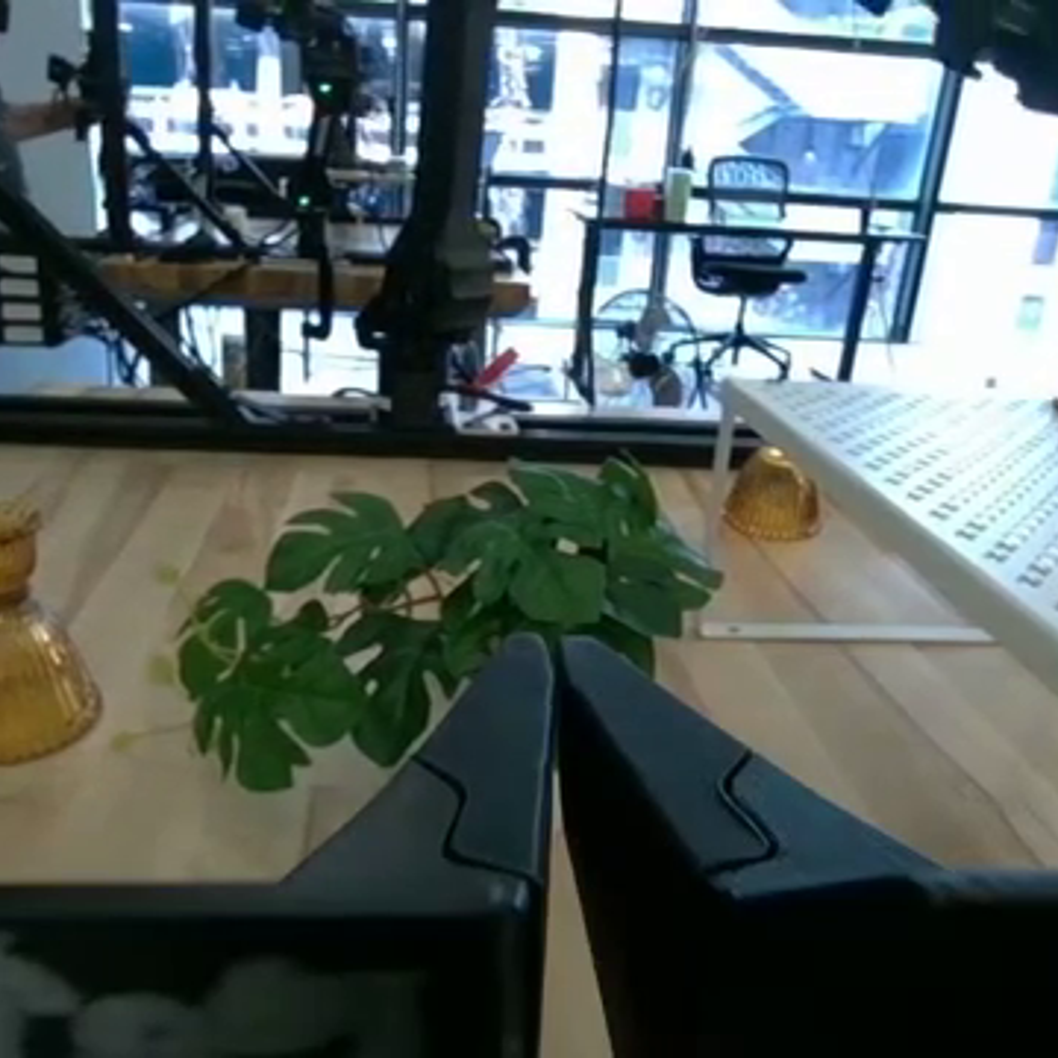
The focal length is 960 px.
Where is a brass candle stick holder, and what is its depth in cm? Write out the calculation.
Position in the image: (10, 709)
Edges: (10, 504), (10, 762)
Span in pixels = 762 - 504 = 258 px
Actual span ≈ 10.1 cm
Distance = focal length * actual span / span in pixels = 960 * 10.1 / 258 = 37.6 cm
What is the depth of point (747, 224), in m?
3.434
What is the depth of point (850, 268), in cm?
348.3
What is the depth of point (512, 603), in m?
0.279
